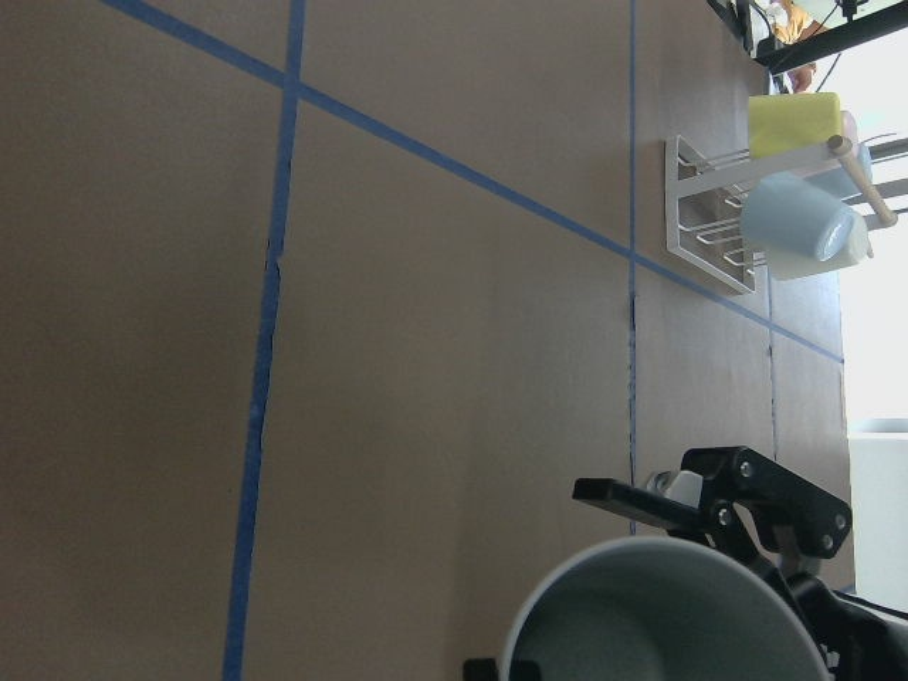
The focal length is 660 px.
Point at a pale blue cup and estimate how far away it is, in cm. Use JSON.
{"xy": [792, 216], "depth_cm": 65.8}
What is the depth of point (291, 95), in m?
0.371
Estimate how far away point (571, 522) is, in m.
0.536
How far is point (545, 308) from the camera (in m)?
0.535
